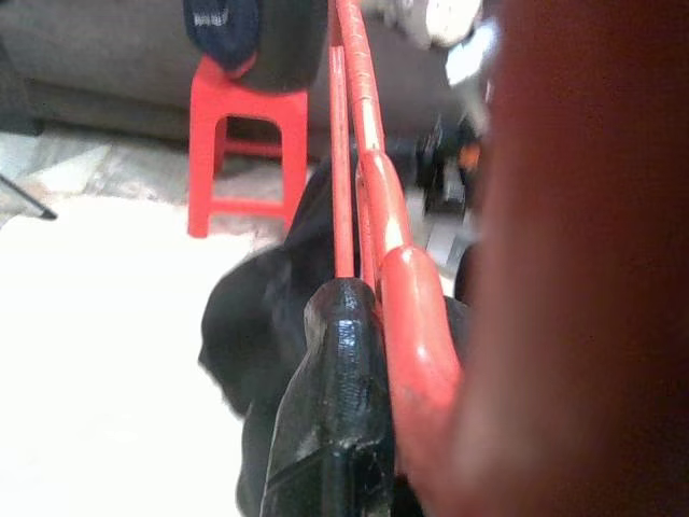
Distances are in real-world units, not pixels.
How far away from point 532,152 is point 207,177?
1146 mm

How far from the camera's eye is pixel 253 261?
264 millimetres

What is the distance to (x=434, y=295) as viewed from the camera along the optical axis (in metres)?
0.07

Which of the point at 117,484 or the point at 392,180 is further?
the point at 117,484

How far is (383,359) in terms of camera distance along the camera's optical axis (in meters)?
0.07

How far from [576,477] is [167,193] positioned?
142.8 cm

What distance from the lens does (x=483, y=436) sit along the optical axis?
2.55 inches

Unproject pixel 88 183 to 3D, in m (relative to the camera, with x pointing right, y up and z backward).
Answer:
(-0.782, 0.229, -1.318)

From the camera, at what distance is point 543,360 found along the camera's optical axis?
0.201ft

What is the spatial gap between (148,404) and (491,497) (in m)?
0.97

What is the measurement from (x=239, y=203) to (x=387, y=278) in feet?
3.76

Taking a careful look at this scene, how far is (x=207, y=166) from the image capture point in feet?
3.62

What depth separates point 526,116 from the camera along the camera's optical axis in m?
0.06

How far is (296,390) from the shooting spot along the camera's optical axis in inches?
2.73

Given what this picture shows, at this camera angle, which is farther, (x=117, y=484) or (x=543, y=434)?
(x=117, y=484)

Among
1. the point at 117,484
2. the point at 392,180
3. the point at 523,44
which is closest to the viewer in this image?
the point at 523,44

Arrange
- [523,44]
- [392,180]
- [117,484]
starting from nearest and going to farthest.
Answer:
[523,44] < [392,180] < [117,484]

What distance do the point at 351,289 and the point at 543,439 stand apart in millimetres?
39

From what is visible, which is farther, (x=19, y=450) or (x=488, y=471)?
(x=19, y=450)

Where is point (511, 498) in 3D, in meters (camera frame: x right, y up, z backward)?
(0.024, -0.034, -0.063)

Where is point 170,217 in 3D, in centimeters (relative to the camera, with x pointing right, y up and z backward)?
(-51.3, 12.3, -126.8)

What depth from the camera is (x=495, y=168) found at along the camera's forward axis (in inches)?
2.67

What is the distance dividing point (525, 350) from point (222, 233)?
125.7cm
